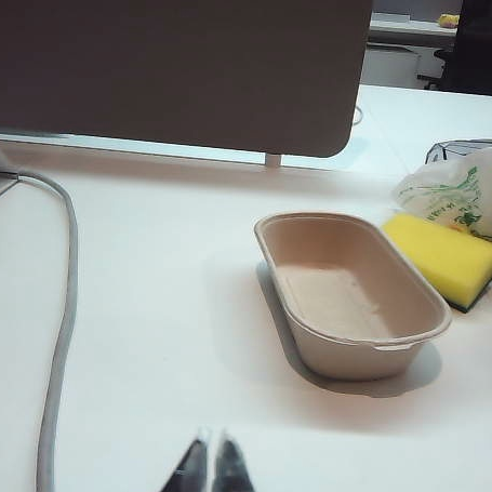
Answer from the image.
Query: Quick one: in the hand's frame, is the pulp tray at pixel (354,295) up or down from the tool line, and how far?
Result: 11.0 centimeters down.
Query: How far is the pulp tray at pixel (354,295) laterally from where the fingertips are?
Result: 9.2 centimeters right.
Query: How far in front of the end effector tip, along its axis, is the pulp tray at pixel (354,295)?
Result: 27.4 centimeters.
